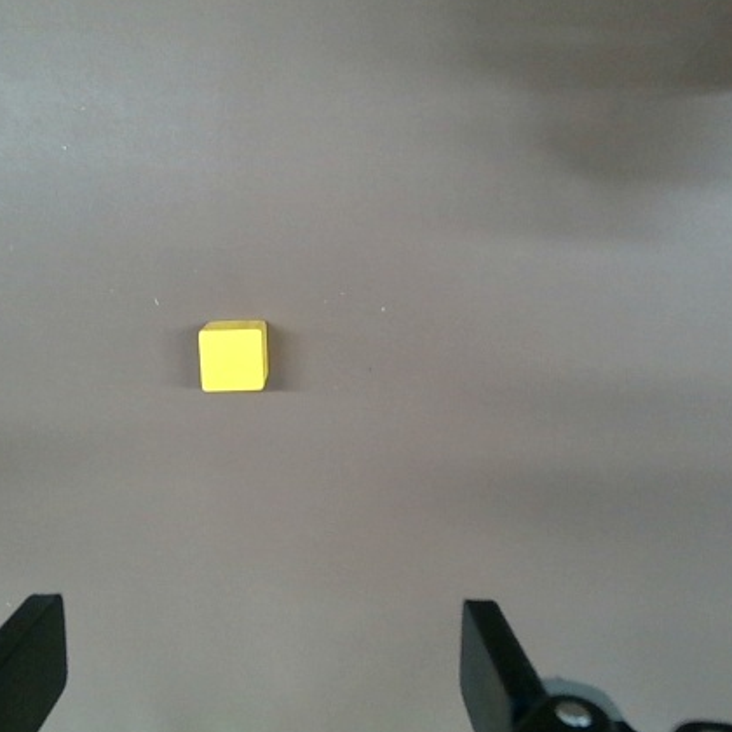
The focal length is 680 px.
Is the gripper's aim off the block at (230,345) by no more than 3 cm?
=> No.
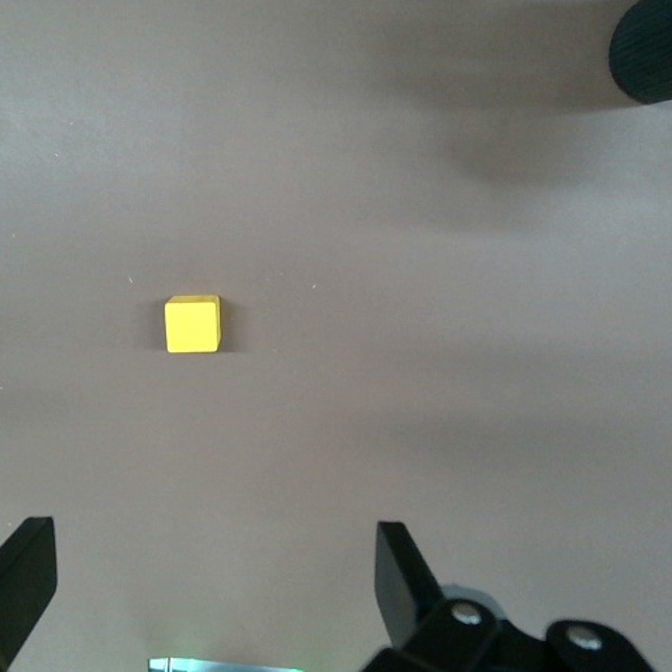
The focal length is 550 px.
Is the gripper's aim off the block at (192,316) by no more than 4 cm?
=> No.
